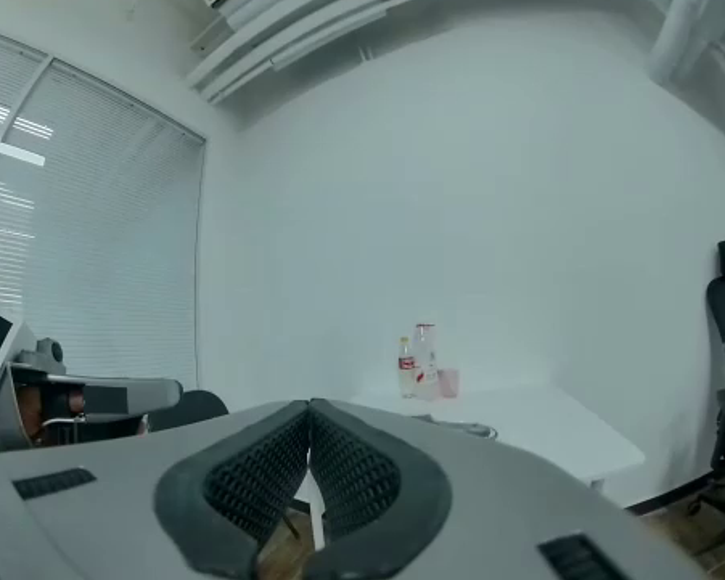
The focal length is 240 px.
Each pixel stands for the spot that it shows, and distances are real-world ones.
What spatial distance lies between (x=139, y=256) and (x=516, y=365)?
1714 mm

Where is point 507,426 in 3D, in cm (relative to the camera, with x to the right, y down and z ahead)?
(39.0, 35.3, 57.1)

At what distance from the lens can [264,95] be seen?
4.756ft

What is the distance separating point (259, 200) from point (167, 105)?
0.890 meters

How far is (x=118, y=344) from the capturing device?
73.5 cm

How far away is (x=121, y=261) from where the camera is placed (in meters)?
0.781

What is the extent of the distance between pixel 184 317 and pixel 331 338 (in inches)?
31.06

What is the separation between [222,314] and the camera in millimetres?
1230

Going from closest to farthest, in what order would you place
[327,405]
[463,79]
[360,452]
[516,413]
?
[360,452], [327,405], [516,413], [463,79]

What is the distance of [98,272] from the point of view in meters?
0.683

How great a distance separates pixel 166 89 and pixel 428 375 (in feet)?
7.075

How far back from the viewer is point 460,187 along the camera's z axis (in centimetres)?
98.7

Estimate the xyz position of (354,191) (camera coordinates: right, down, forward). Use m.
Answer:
(-0.029, -0.478, 1.141)

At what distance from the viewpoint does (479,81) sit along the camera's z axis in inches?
38.47

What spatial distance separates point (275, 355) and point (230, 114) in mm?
1791

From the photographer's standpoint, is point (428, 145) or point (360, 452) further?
point (428, 145)

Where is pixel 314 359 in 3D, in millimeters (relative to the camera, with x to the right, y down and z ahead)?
(-223, 332, 1122)

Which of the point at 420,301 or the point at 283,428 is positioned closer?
the point at 283,428

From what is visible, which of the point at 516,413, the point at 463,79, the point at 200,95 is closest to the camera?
the point at 516,413

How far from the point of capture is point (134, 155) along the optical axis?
2.703 ft

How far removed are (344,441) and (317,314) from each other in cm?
108.6

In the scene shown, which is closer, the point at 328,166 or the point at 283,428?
the point at 283,428

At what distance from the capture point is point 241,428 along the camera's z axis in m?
0.069
